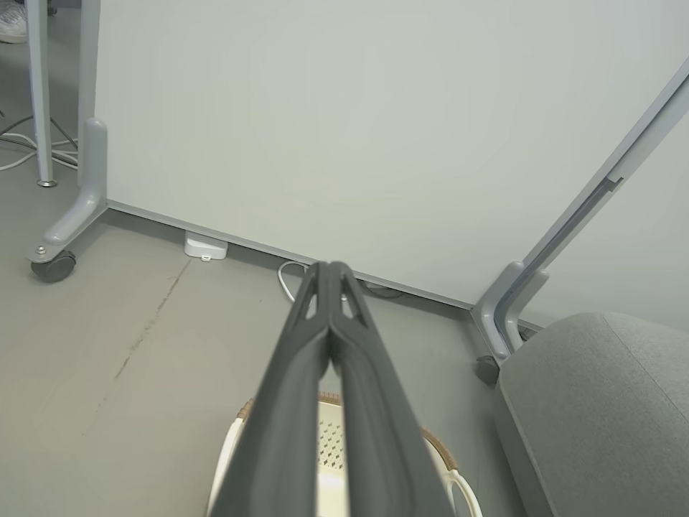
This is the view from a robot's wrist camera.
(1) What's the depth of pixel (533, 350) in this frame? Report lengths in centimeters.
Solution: 63.3 cm
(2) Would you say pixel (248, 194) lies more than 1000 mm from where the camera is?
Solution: no
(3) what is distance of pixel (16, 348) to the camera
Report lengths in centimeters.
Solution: 50.7 cm
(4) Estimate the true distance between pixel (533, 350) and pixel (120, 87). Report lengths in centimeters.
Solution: 87.5 cm
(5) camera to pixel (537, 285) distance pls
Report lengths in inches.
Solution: 35.3 in
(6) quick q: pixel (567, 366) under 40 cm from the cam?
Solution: no
